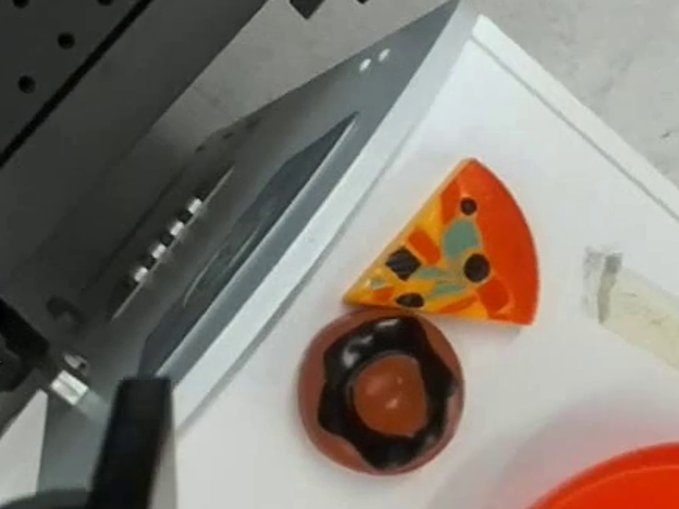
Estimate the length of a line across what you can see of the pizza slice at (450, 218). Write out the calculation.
Physical size ≈ 5.4 cm
Endpoints: (439, 315), (457, 165)
Size in pixels = √((457 - 439)² + (315 - 165)²) = 151 px
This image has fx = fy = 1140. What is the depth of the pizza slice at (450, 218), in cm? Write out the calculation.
Distance from the camera = focal length · physical size / size in pixels = 1140 · 5.4 / 151 = 40.8 cm
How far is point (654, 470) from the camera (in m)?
0.437
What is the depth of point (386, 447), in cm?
39.8
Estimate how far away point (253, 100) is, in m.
1.214
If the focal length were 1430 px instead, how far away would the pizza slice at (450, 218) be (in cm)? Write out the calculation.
Distance from the camera = focal length · physical size / size in pixels = 1430 · 5.4 / 151 = 51.1 cm
